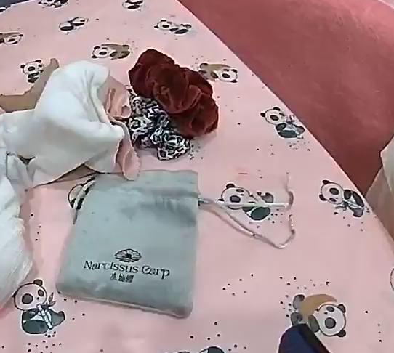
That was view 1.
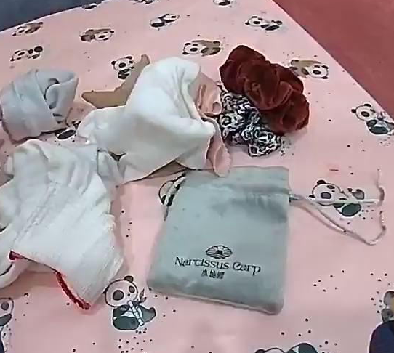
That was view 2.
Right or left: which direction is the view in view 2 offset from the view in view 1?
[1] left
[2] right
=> 1
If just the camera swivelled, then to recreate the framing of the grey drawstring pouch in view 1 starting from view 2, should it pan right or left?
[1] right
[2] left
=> 1
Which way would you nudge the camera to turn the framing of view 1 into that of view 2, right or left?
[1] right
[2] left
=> 2
